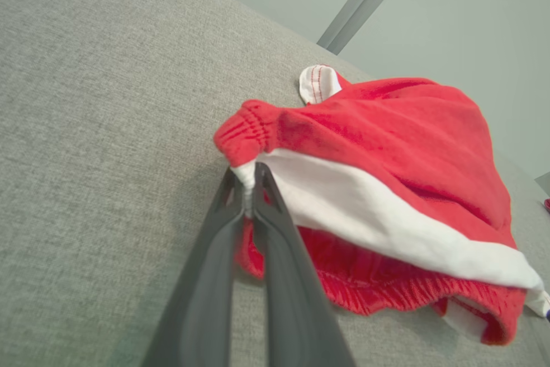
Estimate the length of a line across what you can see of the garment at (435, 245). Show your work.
Real size ~ 19.9 cm
Edges: (304, 70), (507, 342)
Apparent size = sqrt((507 - 304)**2 + (342 - 70)**2) = 339 px
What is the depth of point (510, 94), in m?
0.723
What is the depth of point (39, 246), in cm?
8.8
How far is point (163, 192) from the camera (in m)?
0.118
